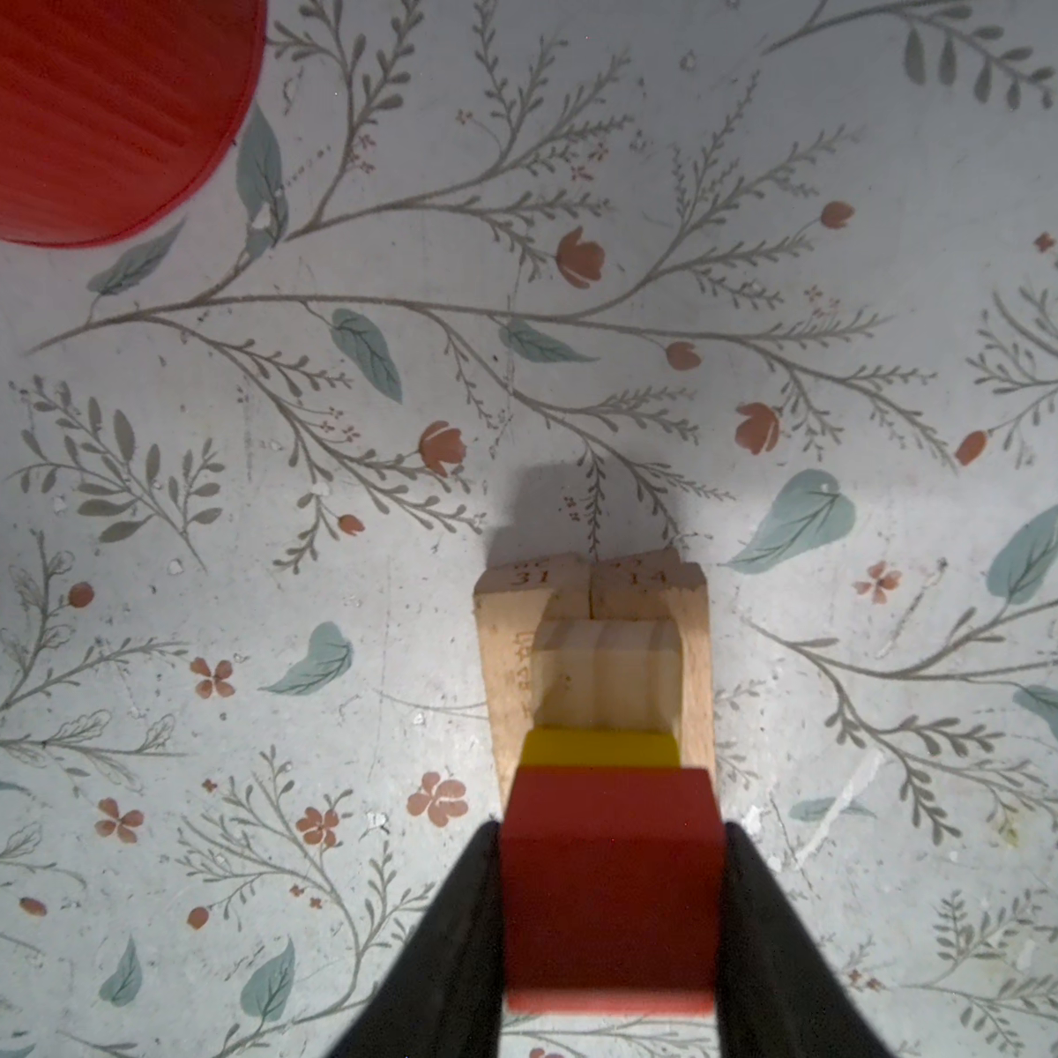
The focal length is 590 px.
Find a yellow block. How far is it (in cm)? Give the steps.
Location: (557, 747)
Opposite edges: (524, 747), (678, 748)
Apparent span = sqrt((678 - 524)^2 + (748 - 747)^2) = 154 px
Actual span: about 2.8 cm
Distance = focal length * actual span / apparent span = 590 * 2.8 / 154 = 10.7 cm
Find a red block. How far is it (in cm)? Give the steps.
Location: (610, 835)
Opposite edges: (502, 889), (720, 892)
Apparent span = sqrt((720 - 502)^2 + (892 - 889)^2) = 218 px
Actual span: about 3.0 cm
Distance = focal length * actual span / apparent span = 590 * 3.0 / 218 = 8.1 cm
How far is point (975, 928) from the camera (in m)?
0.176
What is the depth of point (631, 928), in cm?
8.2
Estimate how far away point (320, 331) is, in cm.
14.1
